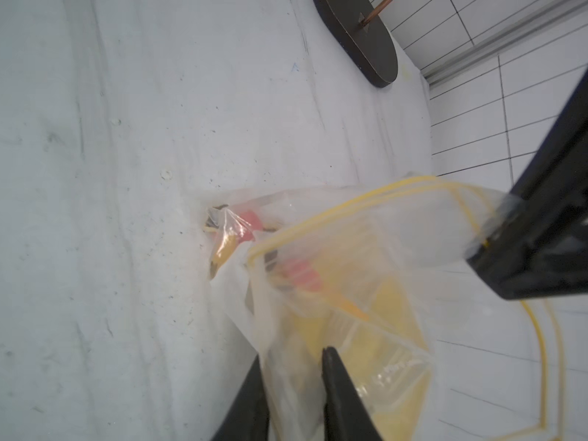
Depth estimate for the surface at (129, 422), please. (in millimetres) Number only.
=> 171
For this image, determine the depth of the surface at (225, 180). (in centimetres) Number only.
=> 23.8
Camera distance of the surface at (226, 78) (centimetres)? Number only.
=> 25.1
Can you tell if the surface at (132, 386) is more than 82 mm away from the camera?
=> yes
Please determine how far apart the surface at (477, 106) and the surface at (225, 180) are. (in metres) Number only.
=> 0.604
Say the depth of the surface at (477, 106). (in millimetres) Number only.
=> 547
